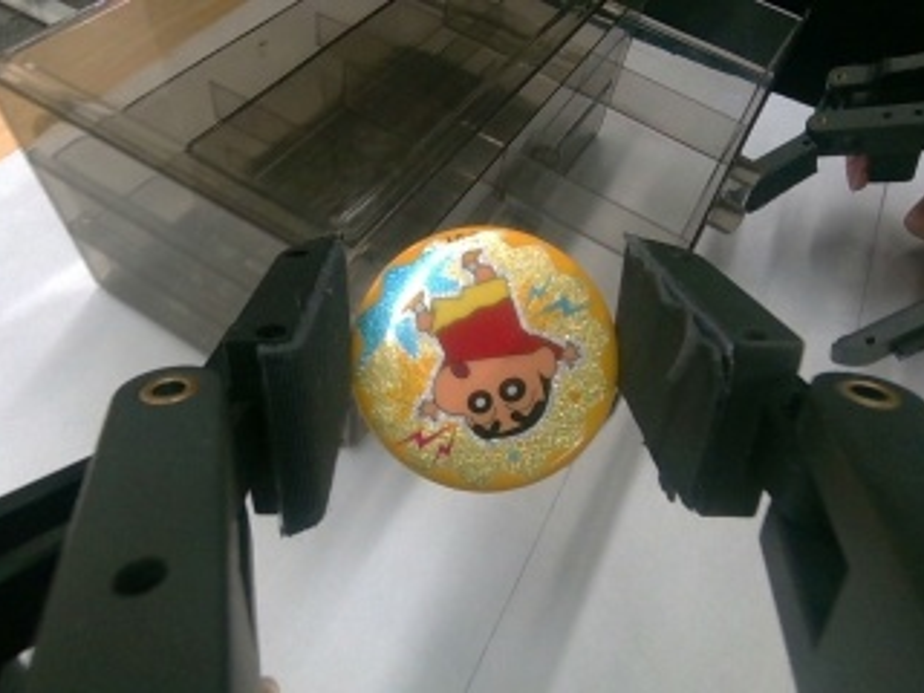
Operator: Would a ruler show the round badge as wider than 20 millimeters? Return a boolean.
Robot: true
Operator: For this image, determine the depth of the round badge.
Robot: It's about 93 millimeters away.
